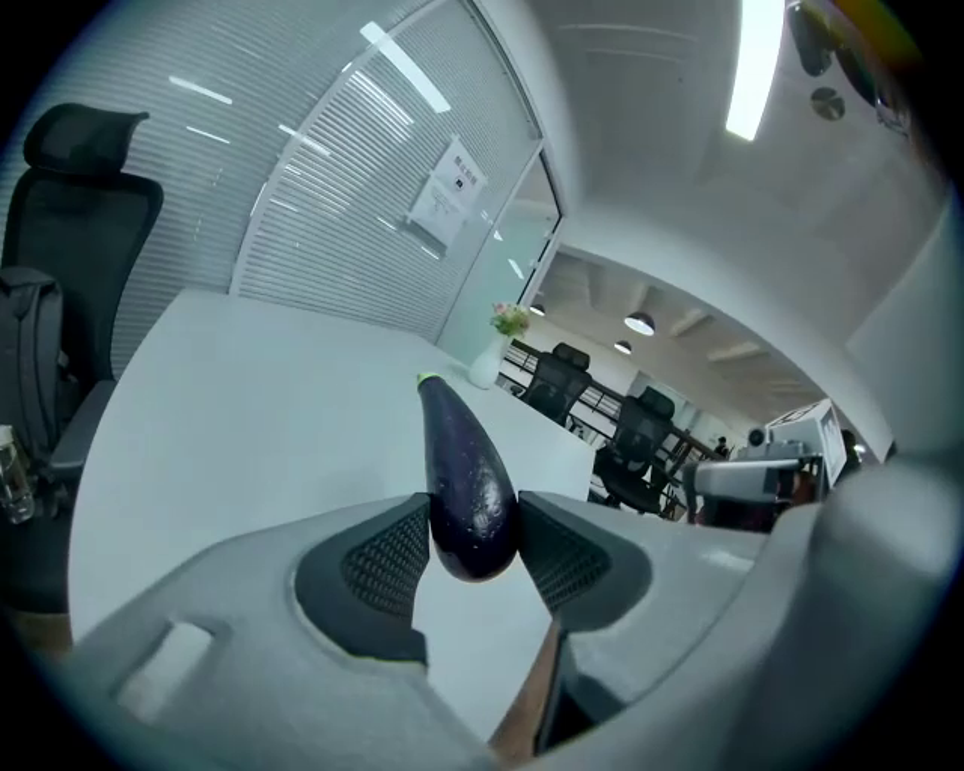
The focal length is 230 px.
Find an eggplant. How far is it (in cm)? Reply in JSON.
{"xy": [473, 512], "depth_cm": 9.0}
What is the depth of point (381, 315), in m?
1.03
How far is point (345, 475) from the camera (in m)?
0.22
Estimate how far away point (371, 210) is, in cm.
71.8
